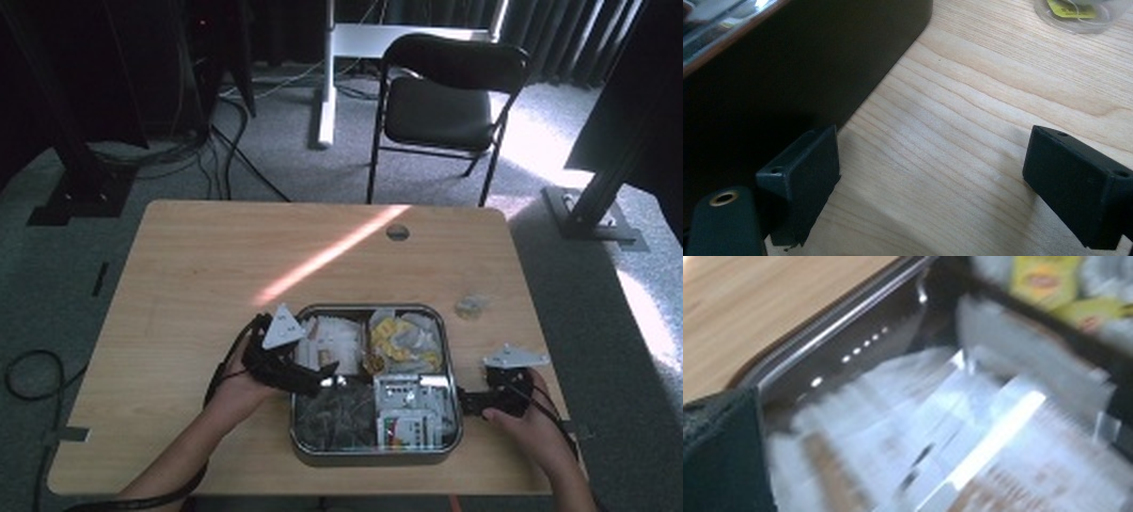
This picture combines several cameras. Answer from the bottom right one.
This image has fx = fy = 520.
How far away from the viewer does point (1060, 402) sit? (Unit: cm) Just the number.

18.3

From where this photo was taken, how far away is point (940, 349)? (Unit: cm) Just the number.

22.7

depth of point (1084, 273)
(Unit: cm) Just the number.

21.8

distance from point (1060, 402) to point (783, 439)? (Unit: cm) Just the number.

10.1

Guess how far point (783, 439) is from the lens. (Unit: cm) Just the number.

19.1

